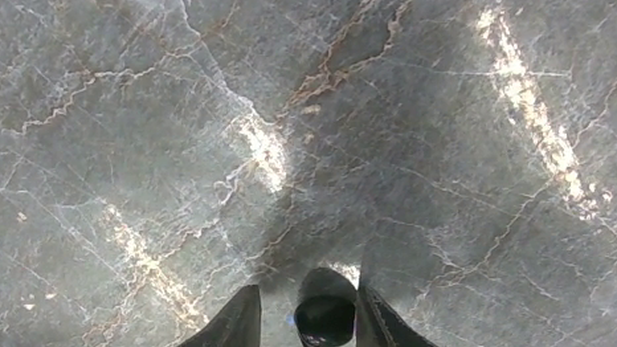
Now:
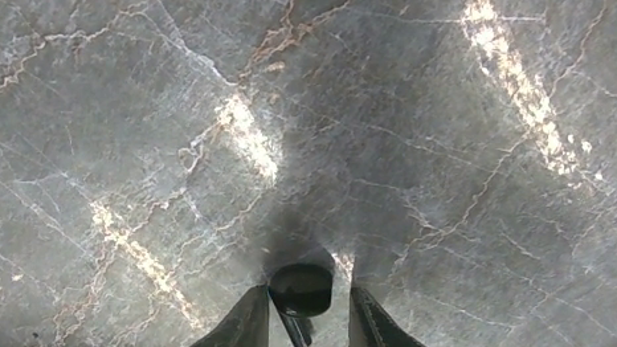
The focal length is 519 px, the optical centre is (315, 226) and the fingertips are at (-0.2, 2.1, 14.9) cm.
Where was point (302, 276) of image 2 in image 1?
[326, 307]
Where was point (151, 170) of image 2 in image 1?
[187, 200]
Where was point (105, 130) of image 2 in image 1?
[145, 161]
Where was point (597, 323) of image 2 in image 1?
out of view
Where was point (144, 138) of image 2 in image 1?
[182, 170]
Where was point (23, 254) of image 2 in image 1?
[58, 274]
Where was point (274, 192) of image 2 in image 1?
[304, 226]
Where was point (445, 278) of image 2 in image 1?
[465, 315]
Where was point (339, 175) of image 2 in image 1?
[367, 213]
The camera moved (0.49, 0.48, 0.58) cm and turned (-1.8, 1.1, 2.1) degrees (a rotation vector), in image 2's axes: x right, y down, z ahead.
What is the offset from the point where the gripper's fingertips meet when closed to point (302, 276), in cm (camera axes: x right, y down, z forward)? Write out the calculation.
In image 1: (326, 307)
Lens distortion: small
With the camera's turn undone = (326, 307) rotated by (1.8, -1.1, -2.1) degrees = (319, 290)
Shift in x = 319 - 302 = 17 px
Pixels from centre = 319 - 315 = 4 px
Depth = (focal length * move right - pixels from centre * move ahead) / shift = (519 * 0.49 - 4 * 0.58) / 17 = (254.31 - 2.32) / 17 = 251.99 / 17 = 14.8 cm
Right of the camera = (x - centre x) * depth / focal length = (302 - 315) * 14.8 / 519 = -0.4 cm
Down from the camera = (y - centre y) * depth / focal length = (276 - 226) * 14.8 / 519 = 1.4 cm
Offset = (right, down, depth) - fingertips = (-0.4, 1.4, 14.8) - (-0.2, 2.1, 14.9) = (-0.2, -0.7, -0.1) cm
Between the fingers? yes
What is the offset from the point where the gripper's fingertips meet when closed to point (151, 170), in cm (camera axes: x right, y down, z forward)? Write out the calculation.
In image 1: (187, 200)
Lens distortion: small
With the camera's turn undone = (187, 200) rotated by (1.8, -1.1, -2.1) degrees = (175, 188)
Shift in x = 175 - 151 = 24 px
Pixels from centre = 175 - 315 = -140 px
Depth = (focal length * move right - pixels from centre * move ahead) / shift = (519 * 0.49 - (-140) * 0.58) / 24 = (254.31 - (-81.2)) / 24 = 335.51 / 24 = 14.0 cm
Right of the camera = (x - centre x) * depth / focal length = (151 - 315) * 14.0 / 519 = -4.4 cm
Down from the camera = (y - centre y) * depth / focal length = (170 - 226) * 14.0 / 519 = -1.5 cm
Offset = (right, down, depth) - fingertips = (-4.4, -1.5, 14.0) - (-0.2, 2.1, 14.9) = (-4.2, -3.6, -0.9) cm
Between the fingers? no
